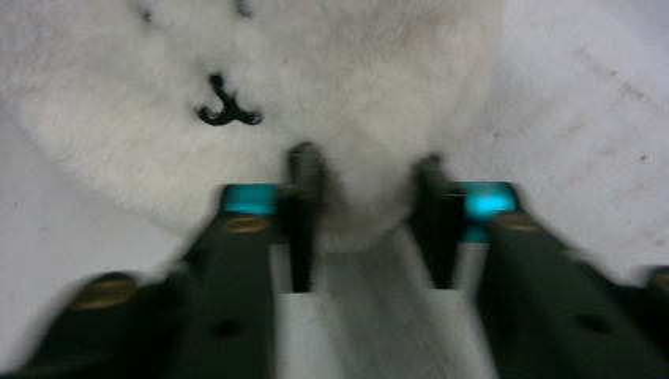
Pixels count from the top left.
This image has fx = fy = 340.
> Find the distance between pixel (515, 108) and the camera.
It's 11.4 centimeters away.
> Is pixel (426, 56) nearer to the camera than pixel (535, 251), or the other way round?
Pixel (535, 251) is in front.
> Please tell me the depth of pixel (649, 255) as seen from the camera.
Estimated at 8.9 centimeters.
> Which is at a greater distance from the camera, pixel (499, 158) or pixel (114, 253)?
My answer is pixel (114, 253).
